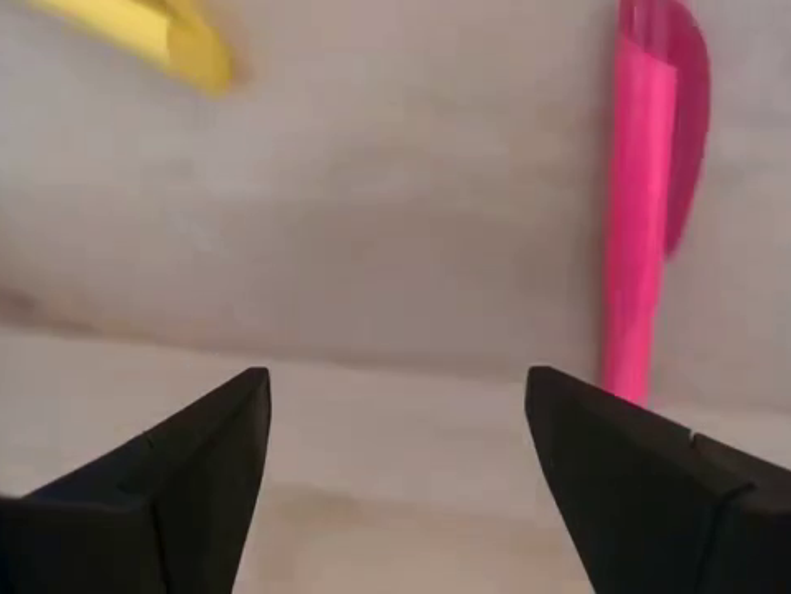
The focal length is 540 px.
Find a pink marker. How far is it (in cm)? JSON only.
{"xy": [659, 58], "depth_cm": 10.6}
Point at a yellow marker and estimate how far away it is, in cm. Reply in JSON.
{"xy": [165, 32], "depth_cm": 12.3}
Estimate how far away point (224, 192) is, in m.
0.142
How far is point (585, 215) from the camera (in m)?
0.130
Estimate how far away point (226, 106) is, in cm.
13.3
